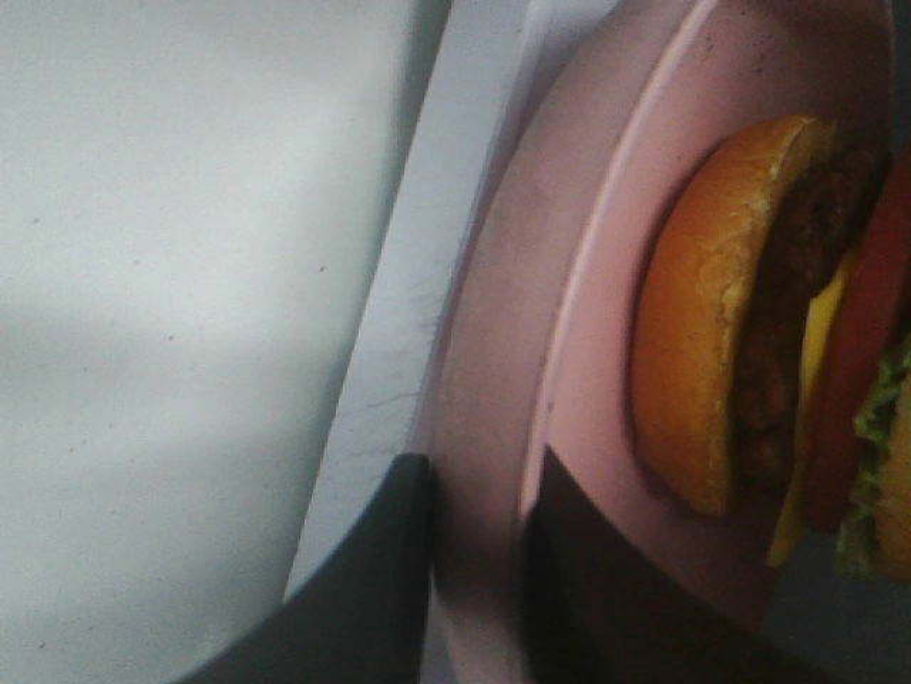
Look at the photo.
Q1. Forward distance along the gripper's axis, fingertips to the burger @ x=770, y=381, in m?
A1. 0.030 m

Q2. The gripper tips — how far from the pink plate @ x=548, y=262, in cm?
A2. 4.9 cm

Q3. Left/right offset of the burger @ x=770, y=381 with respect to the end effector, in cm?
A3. 6.5 cm right

